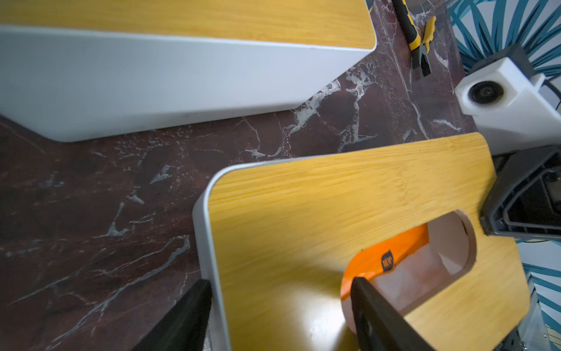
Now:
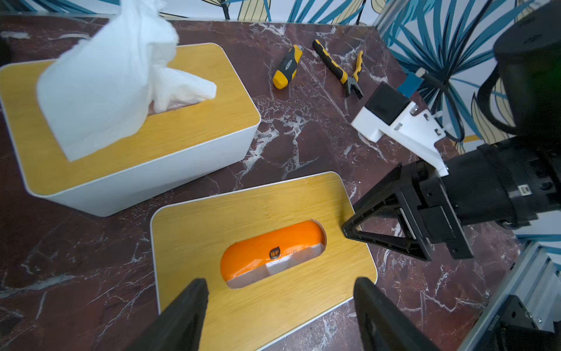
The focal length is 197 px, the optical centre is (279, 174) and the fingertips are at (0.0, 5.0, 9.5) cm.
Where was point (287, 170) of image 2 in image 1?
[345, 141]
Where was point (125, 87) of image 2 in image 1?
out of view
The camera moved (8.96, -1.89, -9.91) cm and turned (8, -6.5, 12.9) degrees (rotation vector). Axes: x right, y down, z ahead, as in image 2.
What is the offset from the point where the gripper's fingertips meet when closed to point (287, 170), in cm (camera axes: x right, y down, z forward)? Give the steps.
Match in image 1: (345, 141)
Lens distortion: small
With the camera's turn undone = (345, 141) rotated by (-8, 6.5, -12.9) degrees = (363, 151)
Shift in x = 363 - 287 = 76 px
Pixels from centre = 363 - 279 = 84 px
Depth = (focal length × move right - pixels from centre × move ahead) / shift = (197 × 8.96 - 84 × (-9.91)) / 76 = (1765.12 - (-832.44)) / 76 = 2597.56 / 76 = 34.2 cm
Right of the camera = (x - centre x) × depth / focal length = (287 - 279) × 34.2 / 197 = 1.4 cm
Down from the camera = (y - centre y) × depth / focal length = (170 - 174) × 34.2 / 197 = -0.7 cm
From the fingertips = (right, down, depth) - fingertips = (1.4, -0.7, 34.2) - (0.0, 5.0, 9.5) = (1.4, -5.7, 24.7) cm
Between the fingers? no
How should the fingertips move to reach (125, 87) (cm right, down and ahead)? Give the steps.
Match in image 1: out of view, so can't triangulate
Depth by eye ≈ 13.8 cm
Right of the camera ≈ -10.8 cm
Down from the camera ≈ -5.7 cm
From the fingertips = (right, down, depth) - fingertips = (-10.8, -5.7, 13.8) - (0.0, 5.0, 9.5) = (-10.8, -10.7, 4.3) cm
Between the fingers? no
